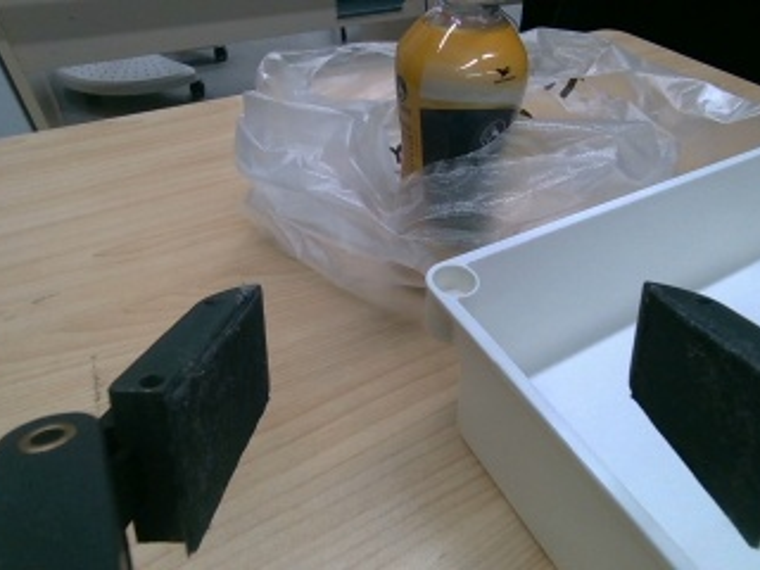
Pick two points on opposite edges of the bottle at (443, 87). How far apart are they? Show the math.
True size ≈ 5.4 cm
Endpoints: (398, 90), (526, 82)
Size in pixels = √((526 - 398)² + (90 - 82)²) = 128 px
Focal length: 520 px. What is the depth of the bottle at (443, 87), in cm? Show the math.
Distance from the camera = focal length × true size / size in pixels = 520 × 5.4 / 128 = 21.9 cm
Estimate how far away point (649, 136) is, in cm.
22.6
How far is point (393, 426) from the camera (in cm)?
23.0
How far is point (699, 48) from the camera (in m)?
1.342
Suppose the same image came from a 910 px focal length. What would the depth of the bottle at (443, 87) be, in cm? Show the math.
Distance from the camera = focal length × true size / size in pixels = 910 × 5.4 / 128 = 38.4 cm
